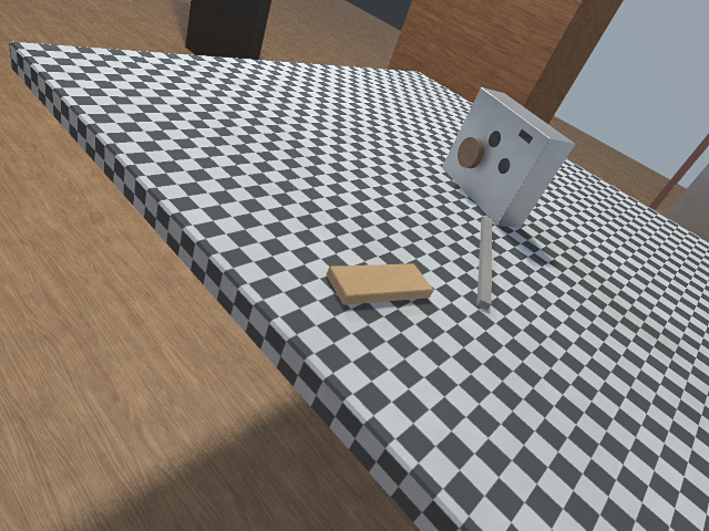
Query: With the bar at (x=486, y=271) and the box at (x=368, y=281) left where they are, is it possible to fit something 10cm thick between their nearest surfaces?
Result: No
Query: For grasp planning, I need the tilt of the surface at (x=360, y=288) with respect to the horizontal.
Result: 1°
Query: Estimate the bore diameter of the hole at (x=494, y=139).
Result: 2cm
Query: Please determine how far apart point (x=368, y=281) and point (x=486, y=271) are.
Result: 13cm
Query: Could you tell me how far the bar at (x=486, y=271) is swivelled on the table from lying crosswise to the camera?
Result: 75°
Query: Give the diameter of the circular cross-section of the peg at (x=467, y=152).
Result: 4cm
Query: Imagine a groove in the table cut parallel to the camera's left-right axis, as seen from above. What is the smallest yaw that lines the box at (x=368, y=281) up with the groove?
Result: 26°
